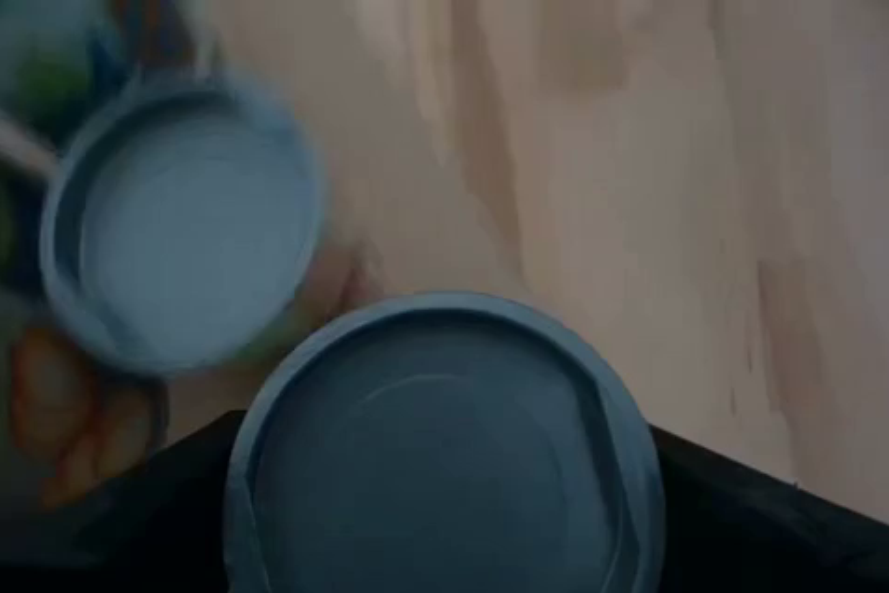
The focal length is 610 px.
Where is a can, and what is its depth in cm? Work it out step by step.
Pixel: (444, 528)
Edge pixels: (228, 482), (660, 482)
Size in pixels = 660 - 228 = 432 px
Real size: about 6.3 cm
Depth = focal length * real size / size in pixels = 610 * 6.3 / 432 = 8.9 cm
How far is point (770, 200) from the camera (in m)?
0.30
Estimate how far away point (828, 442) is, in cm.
27.2
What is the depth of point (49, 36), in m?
0.13
